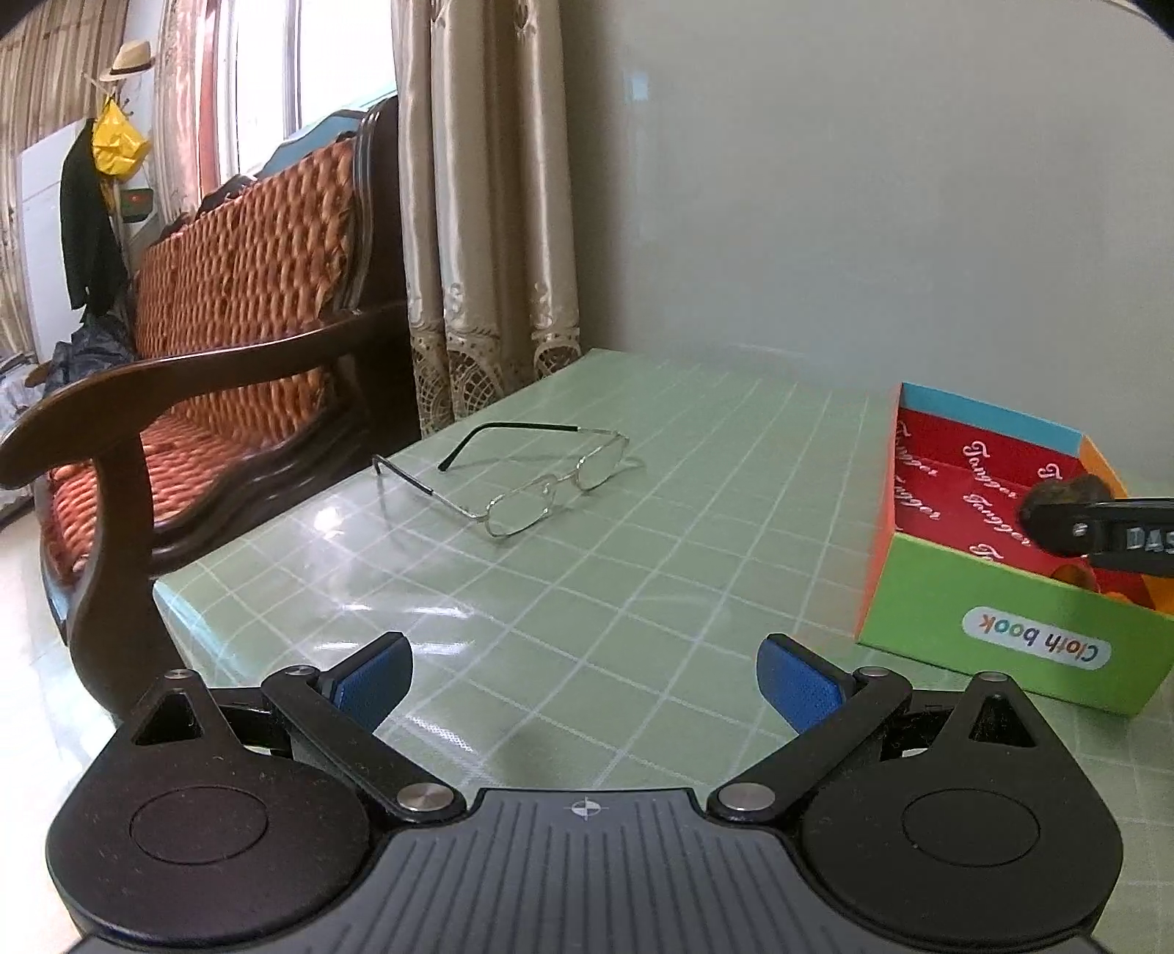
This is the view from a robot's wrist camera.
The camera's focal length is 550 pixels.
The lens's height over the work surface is 0.161 m.
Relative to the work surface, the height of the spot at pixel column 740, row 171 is 0.218 m.
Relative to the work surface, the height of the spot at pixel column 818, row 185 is 0.209 m.
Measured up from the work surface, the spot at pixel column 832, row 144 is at 0.258 m.
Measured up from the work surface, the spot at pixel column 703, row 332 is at 0.025 m.
